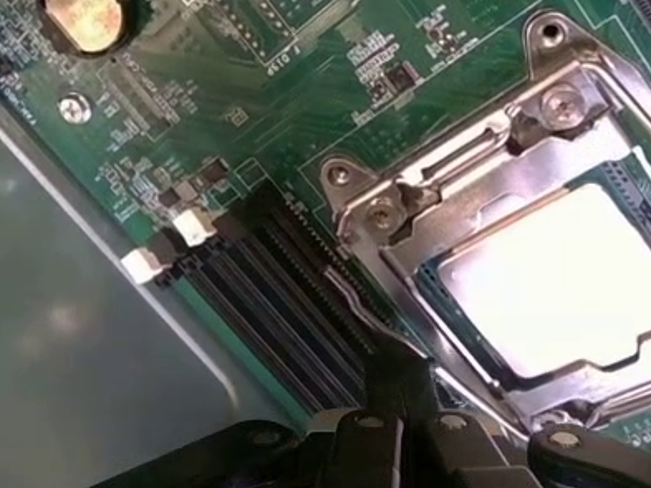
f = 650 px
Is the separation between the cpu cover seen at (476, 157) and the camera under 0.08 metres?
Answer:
No.
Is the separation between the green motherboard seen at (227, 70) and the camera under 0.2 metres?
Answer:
Yes.
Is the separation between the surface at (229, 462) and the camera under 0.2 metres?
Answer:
Yes.
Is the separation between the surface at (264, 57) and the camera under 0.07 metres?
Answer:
No.
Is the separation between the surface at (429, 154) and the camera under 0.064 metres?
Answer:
No.
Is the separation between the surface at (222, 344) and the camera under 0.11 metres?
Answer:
No.
